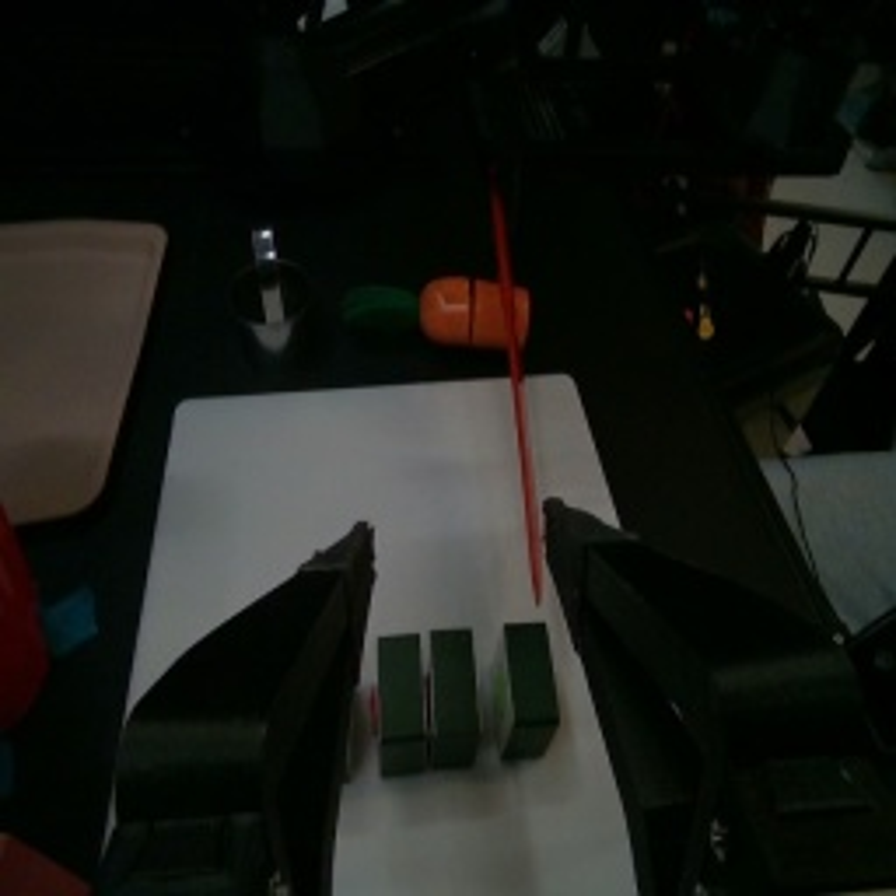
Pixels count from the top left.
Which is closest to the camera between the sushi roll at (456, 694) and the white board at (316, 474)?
The sushi roll

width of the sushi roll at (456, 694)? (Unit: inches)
0.7 inches

